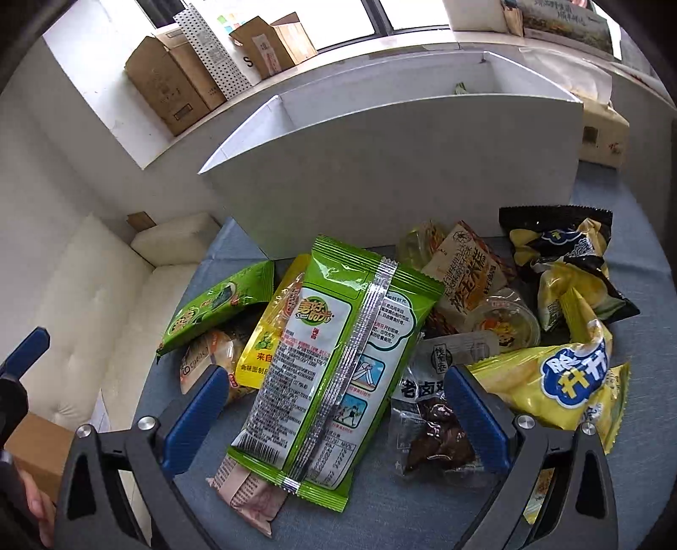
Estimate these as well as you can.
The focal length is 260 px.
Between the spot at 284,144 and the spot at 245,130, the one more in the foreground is the spot at 284,144.
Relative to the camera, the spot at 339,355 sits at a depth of 12.9 centimeters.
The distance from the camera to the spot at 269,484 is 12.7 centimeters.
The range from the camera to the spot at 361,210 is 18.8 centimeters.
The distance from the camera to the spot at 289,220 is 20.9 centimeters.
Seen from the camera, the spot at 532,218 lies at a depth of 14.5 centimeters.
